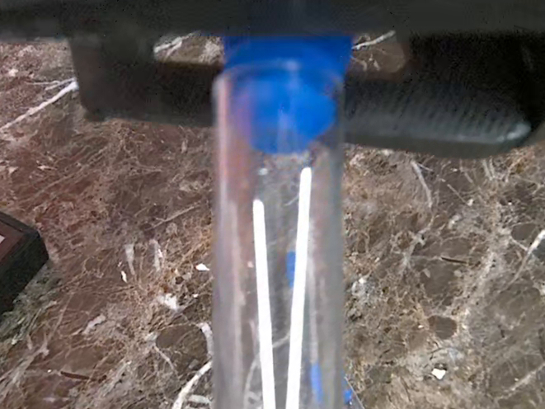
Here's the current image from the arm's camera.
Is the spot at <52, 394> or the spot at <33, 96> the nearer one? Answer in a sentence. Looking at the spot at <52, 394> and the spot at <33, 96>, what sits nearer the lens is the spot at <52, 394>.
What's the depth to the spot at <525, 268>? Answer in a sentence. The distance between the lens and the spot at <525, 268> is 0.370 m.
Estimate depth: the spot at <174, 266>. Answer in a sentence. The spot at <174, 266> appears at a camera distance of 0.357 m.
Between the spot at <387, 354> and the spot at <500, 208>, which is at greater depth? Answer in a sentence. Of the two, the spot at <387, 354> and the spot at <500, 208>, the farther is the spot at <500, 208>.
